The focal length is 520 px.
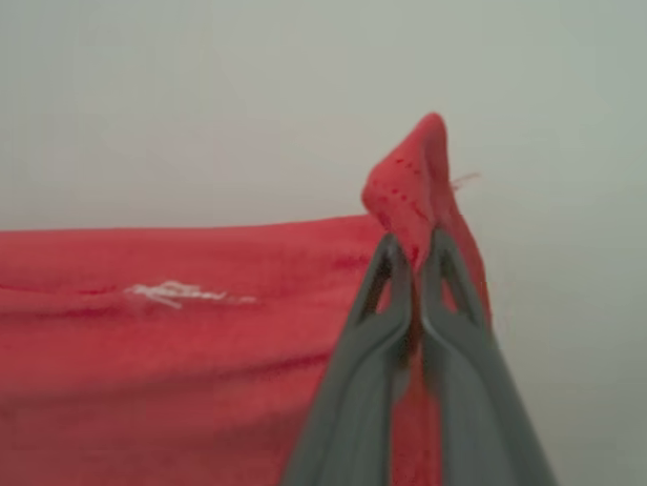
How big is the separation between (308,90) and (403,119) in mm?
35

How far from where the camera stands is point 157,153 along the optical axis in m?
0.206

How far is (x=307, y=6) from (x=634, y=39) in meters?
0.111

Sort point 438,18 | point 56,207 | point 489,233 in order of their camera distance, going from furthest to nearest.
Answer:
point 56,207, point 489,233, point 438,18

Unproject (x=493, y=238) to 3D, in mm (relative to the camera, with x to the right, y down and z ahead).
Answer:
(66, -2, 194)

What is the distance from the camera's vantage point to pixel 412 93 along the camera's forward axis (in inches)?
6.96

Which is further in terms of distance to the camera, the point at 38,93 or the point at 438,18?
the point at 38,93

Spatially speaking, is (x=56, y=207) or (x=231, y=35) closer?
(x=231, y=35)

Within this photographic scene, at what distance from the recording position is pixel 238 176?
20.4cm

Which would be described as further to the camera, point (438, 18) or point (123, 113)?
point (123, 113)

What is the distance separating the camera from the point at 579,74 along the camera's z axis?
0.531ft

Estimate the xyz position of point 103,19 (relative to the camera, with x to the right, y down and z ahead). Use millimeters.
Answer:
(-76, -78, 188)

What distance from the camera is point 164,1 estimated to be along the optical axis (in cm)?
18.1

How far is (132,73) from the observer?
195mm

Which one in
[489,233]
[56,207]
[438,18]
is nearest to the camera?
[438,18]

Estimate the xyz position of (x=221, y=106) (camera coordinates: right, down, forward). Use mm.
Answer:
(-37, -50, 193)

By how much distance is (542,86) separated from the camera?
0.166 meters

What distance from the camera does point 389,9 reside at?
167mm

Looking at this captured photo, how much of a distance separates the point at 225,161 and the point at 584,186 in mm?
135

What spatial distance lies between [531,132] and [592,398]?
12.7cm

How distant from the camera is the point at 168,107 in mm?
197

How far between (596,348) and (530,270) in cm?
4.9

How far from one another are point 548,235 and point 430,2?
9.6 centimetres
